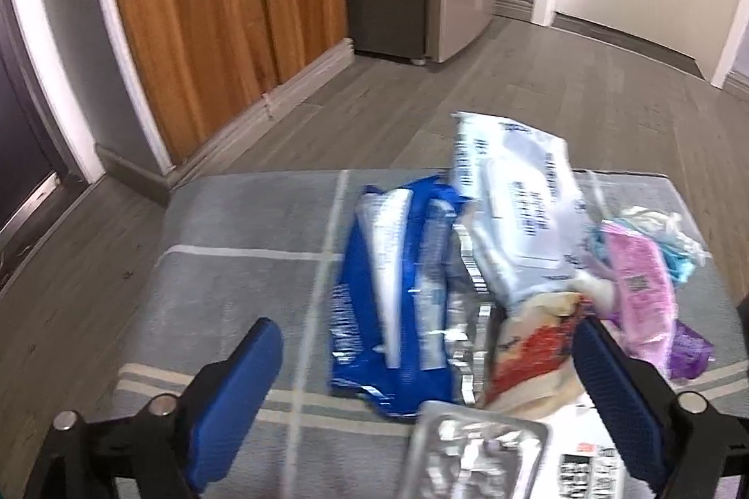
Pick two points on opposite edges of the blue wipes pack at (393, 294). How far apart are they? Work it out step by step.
True size ≈ 7.8 cm
Opposite edges: (332, 291), (447, 298)
Apparent size = √((447 - 332)² + (298 - 291)²) = 115 px
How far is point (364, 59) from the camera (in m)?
1.052
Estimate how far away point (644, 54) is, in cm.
127.8
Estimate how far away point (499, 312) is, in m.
0.244
